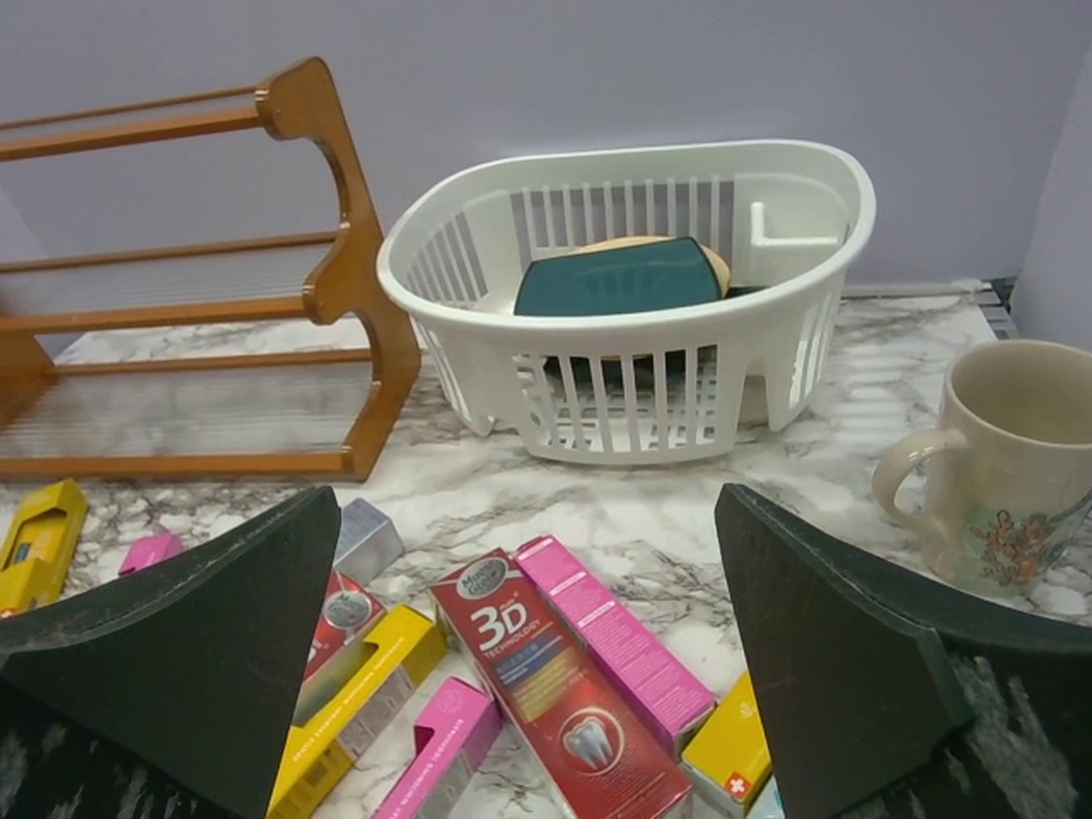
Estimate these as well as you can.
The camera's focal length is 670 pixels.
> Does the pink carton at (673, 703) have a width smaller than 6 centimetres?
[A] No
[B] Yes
[B] Yes
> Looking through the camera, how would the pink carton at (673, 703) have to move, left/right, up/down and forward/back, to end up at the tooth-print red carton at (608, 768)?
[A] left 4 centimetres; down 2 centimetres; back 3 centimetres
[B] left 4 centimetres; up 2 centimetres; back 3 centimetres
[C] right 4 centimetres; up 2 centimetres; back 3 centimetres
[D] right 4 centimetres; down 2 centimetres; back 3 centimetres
[A] left 4 centimetres; down 2 centimetres; back 3 centimetres
